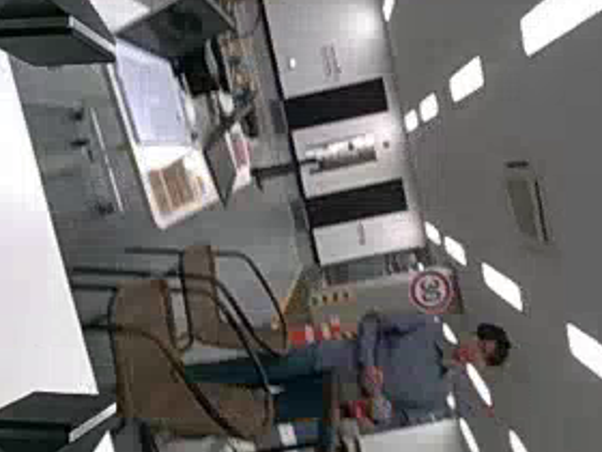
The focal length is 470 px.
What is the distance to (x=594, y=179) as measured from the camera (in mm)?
2843

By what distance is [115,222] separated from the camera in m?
2.354

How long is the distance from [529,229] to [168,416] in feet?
11.626

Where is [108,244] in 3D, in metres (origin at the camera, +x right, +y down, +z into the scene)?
(-0.894, 0.086, 2.255)

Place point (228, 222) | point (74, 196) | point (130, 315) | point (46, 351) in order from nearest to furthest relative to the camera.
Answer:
point (46, 351) < point (130, 315) < point (74, 196) < point (228, 222)

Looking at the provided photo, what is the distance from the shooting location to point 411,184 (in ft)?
31.049

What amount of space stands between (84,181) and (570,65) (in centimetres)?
294.2

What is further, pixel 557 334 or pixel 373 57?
pixel 373 57

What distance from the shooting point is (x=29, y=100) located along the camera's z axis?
1871 mm

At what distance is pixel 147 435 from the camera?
2178 millimetres

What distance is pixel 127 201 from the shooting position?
2534 millimetres

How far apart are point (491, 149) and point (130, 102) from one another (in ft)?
14.314

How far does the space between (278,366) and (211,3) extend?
1.549m

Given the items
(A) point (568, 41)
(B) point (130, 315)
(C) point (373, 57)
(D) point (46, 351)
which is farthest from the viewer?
(C) point (373, 57)

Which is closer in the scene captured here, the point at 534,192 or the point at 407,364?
the point at 407,364

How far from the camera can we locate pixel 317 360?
2.163m

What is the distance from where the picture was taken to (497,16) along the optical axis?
3912 millimetres

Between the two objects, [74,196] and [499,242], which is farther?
[499,242]

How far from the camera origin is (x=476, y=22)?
4.434 m

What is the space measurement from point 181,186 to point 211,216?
2855 millimetres

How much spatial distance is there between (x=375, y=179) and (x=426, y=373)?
7.573 meters

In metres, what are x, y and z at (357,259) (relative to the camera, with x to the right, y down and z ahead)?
(1.216, 0.703, 9.813)

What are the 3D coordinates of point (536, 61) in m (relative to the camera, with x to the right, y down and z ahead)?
(1.767, -1.238, 3.361)
